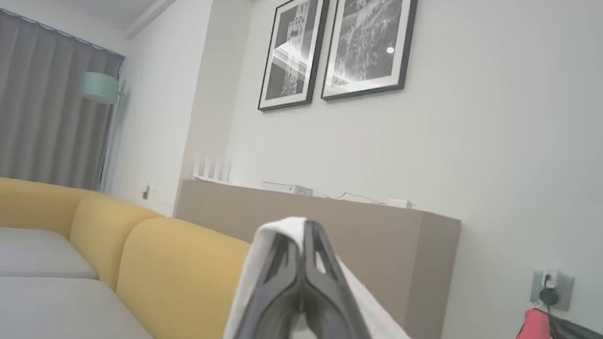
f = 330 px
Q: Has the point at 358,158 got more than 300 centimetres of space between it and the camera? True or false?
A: false
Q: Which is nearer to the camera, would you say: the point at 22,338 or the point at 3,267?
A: the point at 22,338
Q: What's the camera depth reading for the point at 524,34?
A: approx. 105 centimetres
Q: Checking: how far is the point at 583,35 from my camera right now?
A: approx. 93 centimetres
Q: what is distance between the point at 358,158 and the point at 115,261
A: approx. 126 centimetres
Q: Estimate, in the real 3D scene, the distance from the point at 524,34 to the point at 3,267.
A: approx. 219 centimetres
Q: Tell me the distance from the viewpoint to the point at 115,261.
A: approx. 157 centimetres
